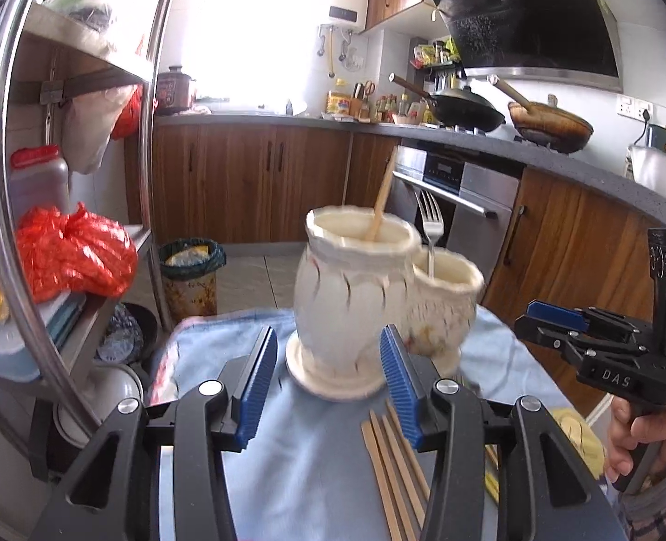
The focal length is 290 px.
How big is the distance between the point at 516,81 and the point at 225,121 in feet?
4.696

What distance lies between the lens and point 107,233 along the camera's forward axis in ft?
1.364

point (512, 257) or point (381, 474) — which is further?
point (512, 257)

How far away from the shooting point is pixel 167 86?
3.428 ft

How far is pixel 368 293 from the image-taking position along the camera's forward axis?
184 millimetres

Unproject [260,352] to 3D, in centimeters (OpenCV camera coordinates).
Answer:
(-2.6, 3.0, 9.9)

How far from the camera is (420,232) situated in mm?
951

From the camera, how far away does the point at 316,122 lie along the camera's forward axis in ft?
4.333

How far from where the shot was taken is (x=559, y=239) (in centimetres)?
45.8

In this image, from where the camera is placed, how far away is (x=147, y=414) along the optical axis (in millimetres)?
64

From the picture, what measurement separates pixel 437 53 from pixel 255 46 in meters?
1.176

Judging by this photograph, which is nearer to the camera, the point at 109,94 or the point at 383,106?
the point at 109,94

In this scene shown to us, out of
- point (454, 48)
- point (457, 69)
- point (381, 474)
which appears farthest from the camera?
point (457, 69)

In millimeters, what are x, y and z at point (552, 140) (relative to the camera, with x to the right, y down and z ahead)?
(667, -386, 605)

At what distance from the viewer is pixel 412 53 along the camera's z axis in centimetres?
147.0

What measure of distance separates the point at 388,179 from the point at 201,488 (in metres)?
0.236

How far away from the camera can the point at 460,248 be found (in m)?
0.766

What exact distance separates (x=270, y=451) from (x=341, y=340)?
10.1 centimetres

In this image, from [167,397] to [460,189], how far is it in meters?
0.819

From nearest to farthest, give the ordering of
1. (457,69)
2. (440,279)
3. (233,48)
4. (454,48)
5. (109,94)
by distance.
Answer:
(440,279) → (109,94) → (454,48) → (457,69) → (233,48)

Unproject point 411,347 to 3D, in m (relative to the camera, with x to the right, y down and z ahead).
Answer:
(0.067, 0.066, 0.233)

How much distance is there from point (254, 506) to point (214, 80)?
2.116m

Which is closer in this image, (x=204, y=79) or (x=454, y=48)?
(x=454, y=48)
